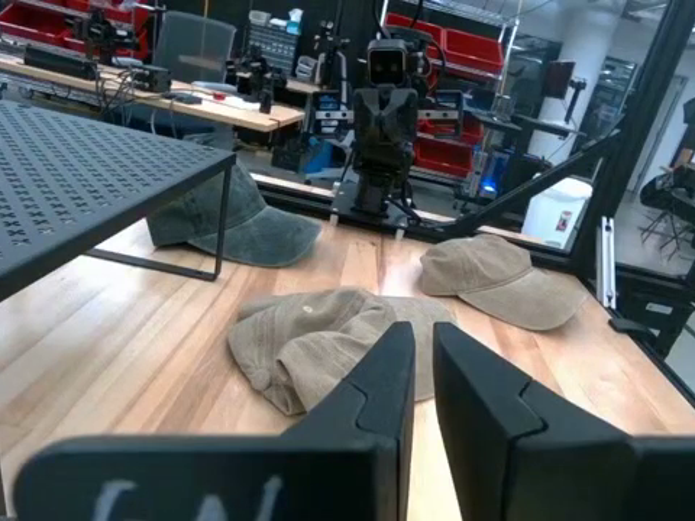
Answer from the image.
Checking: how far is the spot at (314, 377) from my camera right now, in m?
Approximately 0.325 m.
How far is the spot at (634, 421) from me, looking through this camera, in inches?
It's about 16.1 in away.
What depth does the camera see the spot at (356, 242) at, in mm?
Roughly 692 mm from the viewpoint.
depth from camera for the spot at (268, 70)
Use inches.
Approximately 96.3 in.
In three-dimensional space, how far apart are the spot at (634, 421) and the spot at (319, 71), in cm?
I get 449.9 cm.
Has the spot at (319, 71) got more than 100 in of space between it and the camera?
yes
